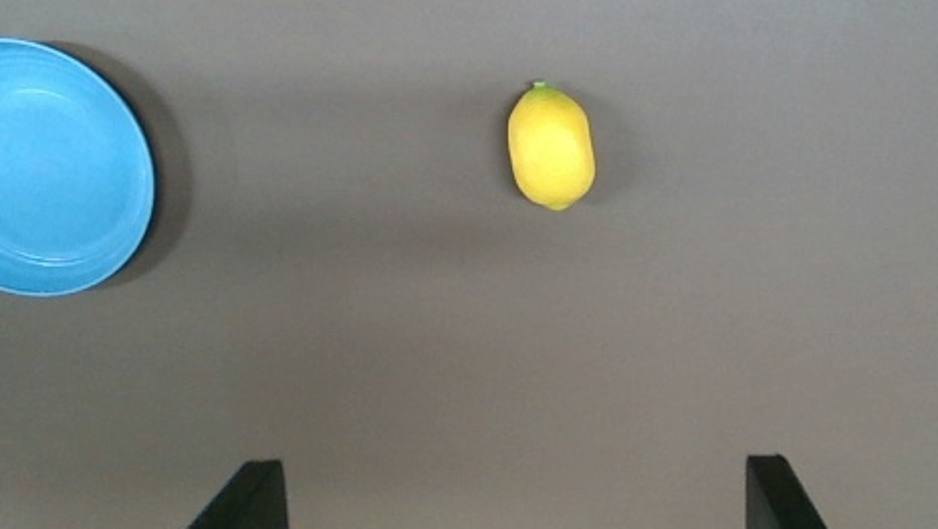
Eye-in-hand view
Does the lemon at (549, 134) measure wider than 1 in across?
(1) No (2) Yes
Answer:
2
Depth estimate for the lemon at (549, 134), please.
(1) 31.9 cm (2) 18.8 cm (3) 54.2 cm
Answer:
3
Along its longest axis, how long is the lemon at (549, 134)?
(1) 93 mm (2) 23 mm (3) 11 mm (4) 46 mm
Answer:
1
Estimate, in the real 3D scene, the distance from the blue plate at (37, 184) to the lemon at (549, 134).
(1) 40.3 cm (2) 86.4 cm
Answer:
1
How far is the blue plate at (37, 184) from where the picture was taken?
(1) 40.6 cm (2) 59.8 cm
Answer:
2
